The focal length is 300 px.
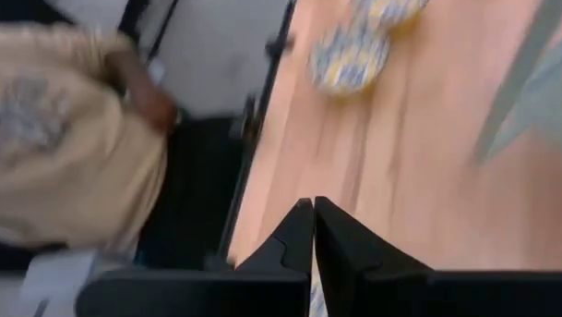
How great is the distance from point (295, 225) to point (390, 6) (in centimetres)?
51.6

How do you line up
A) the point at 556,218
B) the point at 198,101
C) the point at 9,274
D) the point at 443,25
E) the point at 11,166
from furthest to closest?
the point at 198,101
the point at 9,274
the point at 11,166
the point at 443,25
the point at 556,218

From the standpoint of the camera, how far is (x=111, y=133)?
0.721 metres

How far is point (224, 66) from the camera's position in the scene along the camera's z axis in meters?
1.974

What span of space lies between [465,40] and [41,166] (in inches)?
33.04

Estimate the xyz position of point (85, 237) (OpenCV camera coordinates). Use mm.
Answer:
(-465, 188, 697)

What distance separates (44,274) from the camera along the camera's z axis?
2.351 ft

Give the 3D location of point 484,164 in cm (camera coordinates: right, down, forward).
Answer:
(25.3, 0.7, 36.5)

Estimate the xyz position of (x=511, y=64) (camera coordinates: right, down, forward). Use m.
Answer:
(0.309, -0.126, 0.394)

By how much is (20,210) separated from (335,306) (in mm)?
811

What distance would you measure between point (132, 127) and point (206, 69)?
1384 millimetres

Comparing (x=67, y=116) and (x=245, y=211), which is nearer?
(x=245, y=211)

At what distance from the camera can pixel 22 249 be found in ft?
2.524

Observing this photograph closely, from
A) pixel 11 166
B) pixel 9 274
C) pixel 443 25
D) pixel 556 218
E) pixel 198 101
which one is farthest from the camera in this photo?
pixel 198 101

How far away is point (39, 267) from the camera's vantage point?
0.733 metres

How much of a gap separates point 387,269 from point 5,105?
32.69 inches

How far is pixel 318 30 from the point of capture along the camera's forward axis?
0.558 m

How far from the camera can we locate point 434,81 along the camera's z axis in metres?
0.431

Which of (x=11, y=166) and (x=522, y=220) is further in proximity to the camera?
(x=11, y=166)

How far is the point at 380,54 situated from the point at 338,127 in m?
0.128

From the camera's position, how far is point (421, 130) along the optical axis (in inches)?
16.27

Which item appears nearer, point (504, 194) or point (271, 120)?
point (504, 194)

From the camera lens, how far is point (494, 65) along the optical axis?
403mm
